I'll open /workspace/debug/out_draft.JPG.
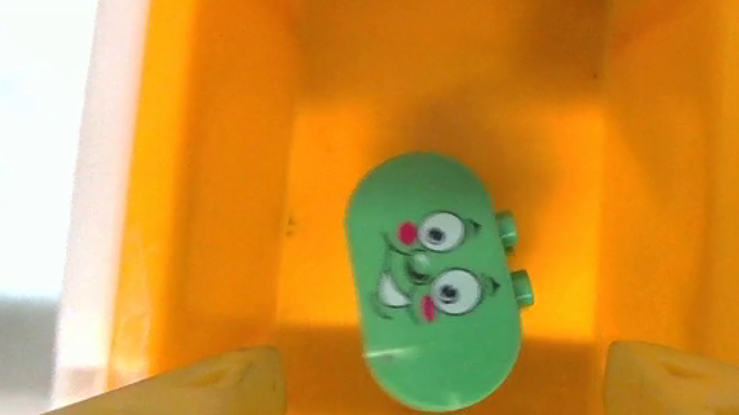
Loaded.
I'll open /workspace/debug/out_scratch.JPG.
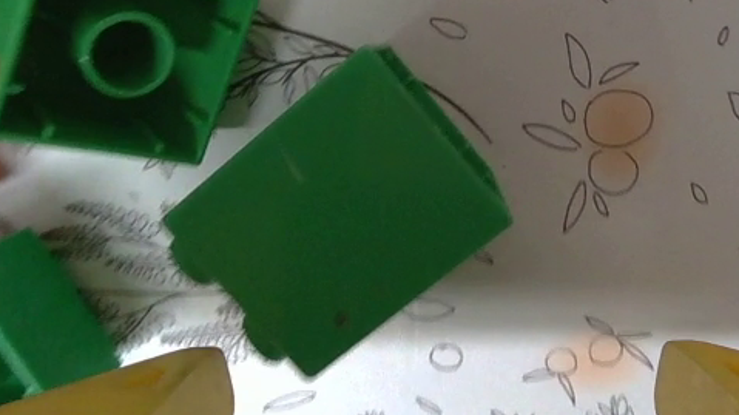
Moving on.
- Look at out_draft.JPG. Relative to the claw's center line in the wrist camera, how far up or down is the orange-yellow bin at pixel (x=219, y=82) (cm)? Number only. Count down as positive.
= -2.9
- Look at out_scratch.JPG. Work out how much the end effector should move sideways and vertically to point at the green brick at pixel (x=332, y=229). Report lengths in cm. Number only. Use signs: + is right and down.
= -1.6, -2.7
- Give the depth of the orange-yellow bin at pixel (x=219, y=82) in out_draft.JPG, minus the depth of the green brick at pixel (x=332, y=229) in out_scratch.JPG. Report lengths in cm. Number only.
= 4.7
